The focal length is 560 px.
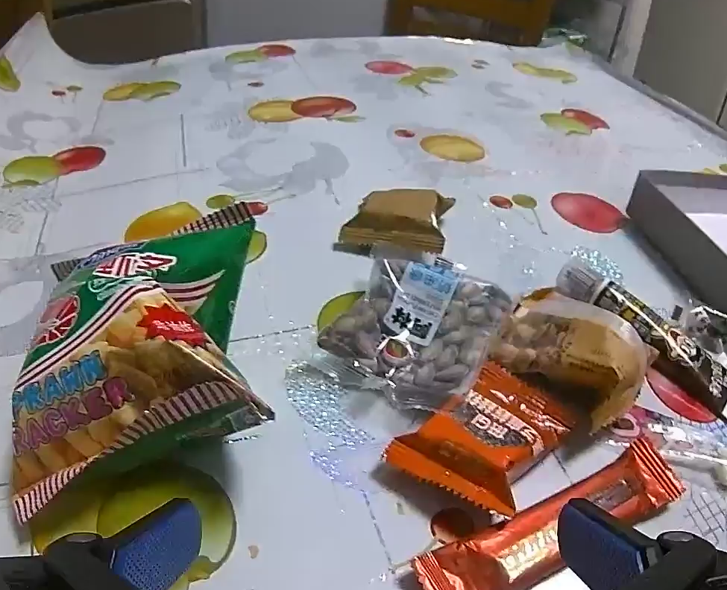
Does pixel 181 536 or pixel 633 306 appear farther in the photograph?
pixel 633 306

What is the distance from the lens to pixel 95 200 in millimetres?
376

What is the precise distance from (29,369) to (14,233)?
204mm

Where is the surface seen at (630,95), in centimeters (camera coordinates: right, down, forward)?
(33.9, -26.9, 63.4)

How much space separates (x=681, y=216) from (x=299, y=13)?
1345mm

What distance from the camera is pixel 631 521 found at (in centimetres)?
19.5

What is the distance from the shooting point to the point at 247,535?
0.635 feet

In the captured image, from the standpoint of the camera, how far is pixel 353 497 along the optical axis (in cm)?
20.9

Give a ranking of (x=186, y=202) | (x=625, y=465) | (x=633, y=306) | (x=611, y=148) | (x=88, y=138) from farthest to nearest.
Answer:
(x=611, y=148), (x=88, y=138), (x=186, y=202), (x=633, y=306), (x=625, y=465)

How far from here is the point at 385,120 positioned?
1.626ft

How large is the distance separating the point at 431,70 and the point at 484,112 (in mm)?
135

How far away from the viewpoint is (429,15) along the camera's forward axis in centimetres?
141.1

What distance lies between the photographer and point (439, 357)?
24.5 cm

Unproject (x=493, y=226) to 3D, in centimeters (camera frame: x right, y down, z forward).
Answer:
(8.6, -4.7, 36.7)

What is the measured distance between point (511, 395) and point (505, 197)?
0.678 ft

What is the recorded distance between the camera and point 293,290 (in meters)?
0.31

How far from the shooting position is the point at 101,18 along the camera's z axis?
945mm

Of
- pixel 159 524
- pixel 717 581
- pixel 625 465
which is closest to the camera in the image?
pixel 717 581

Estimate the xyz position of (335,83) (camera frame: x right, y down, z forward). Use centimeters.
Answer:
(-3.2, -23.0, 57.3)

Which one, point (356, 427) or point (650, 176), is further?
point (650, 176)

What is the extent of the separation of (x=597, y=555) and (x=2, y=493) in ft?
0.76

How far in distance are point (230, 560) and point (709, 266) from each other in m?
0.33
